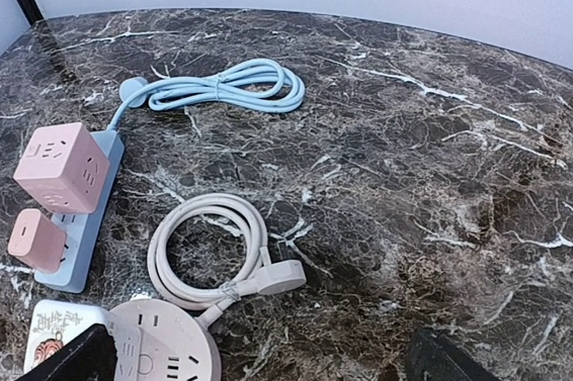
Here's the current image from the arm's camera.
how far is the hand from the pink cube at (62,169) at the finger tips
Measure in m.

Roughly 0.224m.

Side of the blue power strip at (80,226) with respect to the end effector: left or right?

Should be left.

Is the small pink plug at (37,242) left or right of the robot hand?

The answer is left.

Tell me how much farther the gripper must advance to line up with the blue power strip at (80,226). Measure in m.

I'd say 0.170m.

